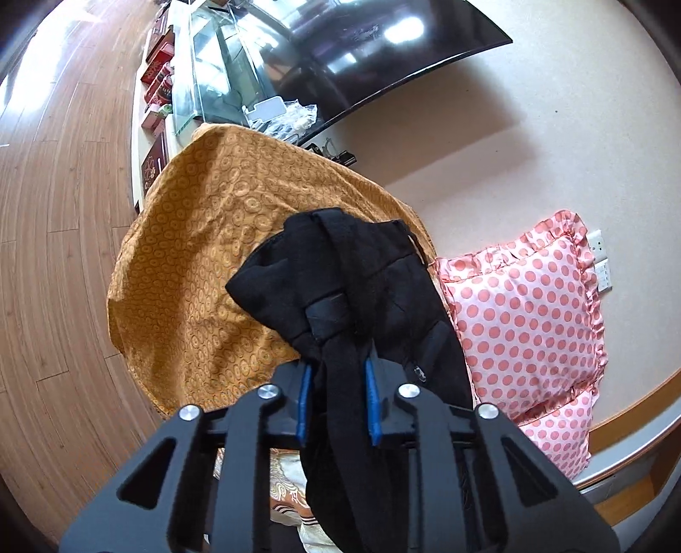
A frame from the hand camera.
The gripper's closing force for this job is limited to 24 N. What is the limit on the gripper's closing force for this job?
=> 24 N
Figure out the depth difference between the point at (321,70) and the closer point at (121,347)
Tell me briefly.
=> Approximately 11.5 inches.
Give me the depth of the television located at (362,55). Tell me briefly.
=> Close to 20.7 inches.
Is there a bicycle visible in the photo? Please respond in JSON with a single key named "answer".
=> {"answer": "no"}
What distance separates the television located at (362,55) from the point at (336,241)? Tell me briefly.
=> Approximately 28.8 inches.
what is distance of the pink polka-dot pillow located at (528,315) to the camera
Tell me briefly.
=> I'd estimate 19.5 inches.
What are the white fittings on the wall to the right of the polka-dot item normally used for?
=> Supplying electrical power
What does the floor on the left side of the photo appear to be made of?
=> The floor appears to be made of wood or wood-look planks.
